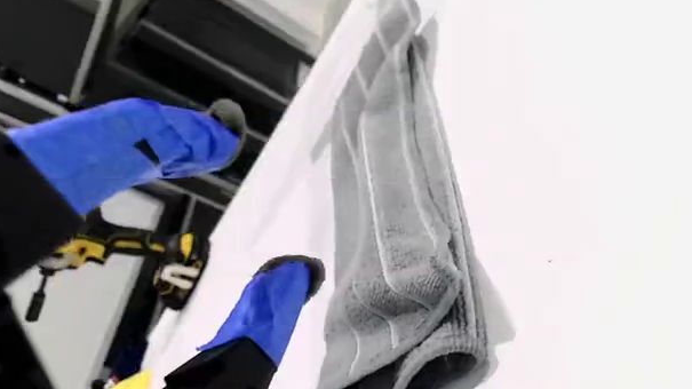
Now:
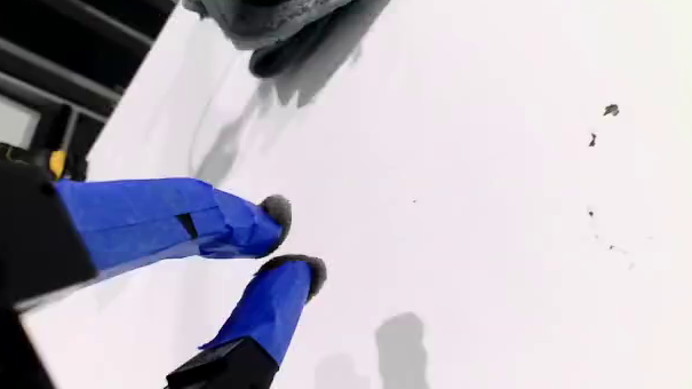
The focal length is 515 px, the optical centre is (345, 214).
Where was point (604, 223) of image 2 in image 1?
out of view
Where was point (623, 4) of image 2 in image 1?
out of view
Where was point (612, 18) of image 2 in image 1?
out of view
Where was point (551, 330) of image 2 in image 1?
out of view
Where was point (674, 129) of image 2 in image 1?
out of view
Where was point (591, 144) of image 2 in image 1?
out of view
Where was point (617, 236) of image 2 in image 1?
out of view
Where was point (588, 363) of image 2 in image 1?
out of view
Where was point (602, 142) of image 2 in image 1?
out of view
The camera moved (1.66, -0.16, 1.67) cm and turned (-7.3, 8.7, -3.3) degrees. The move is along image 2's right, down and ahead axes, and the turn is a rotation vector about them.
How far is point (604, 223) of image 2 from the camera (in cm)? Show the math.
In image 1: out of view, so can't triangulate
Estimated depth ≈ 11.7 cm
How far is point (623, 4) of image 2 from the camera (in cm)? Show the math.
In image 1: out of view, so can't triangulate
Estimated depth ≈ 13.0 cm
